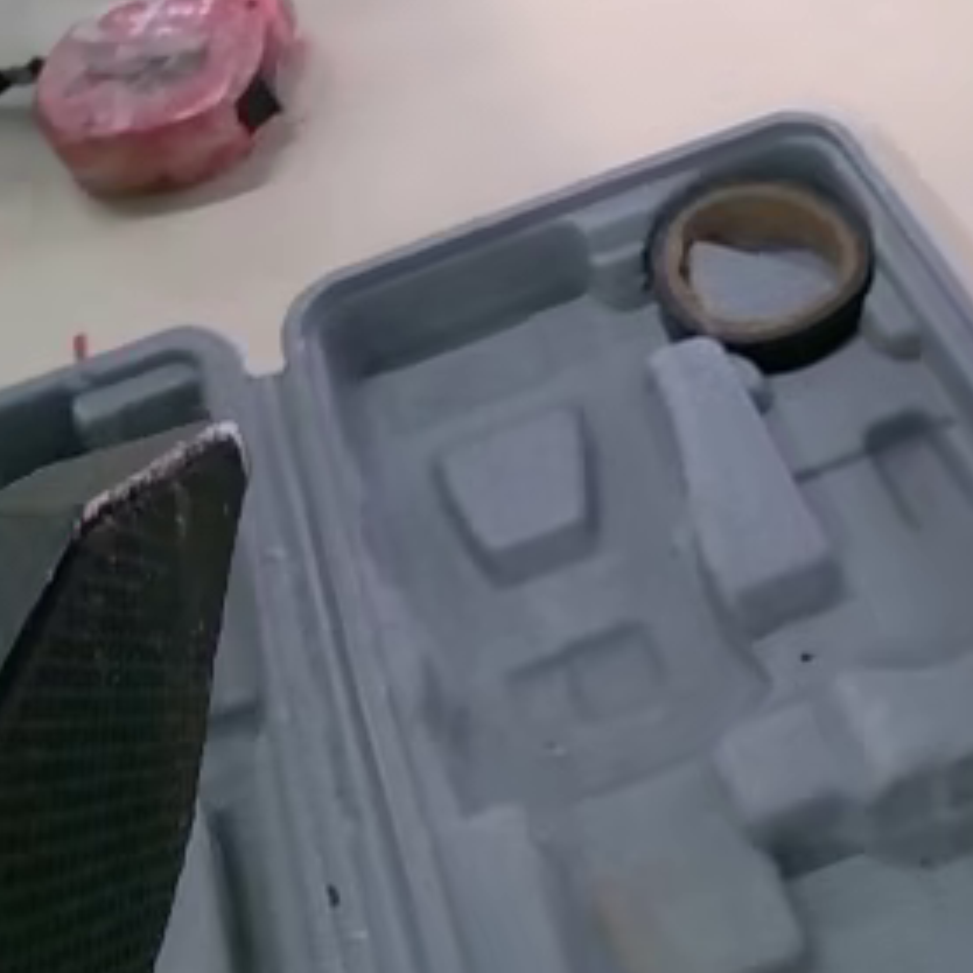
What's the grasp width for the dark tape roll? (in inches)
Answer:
approximately 1.7 inches
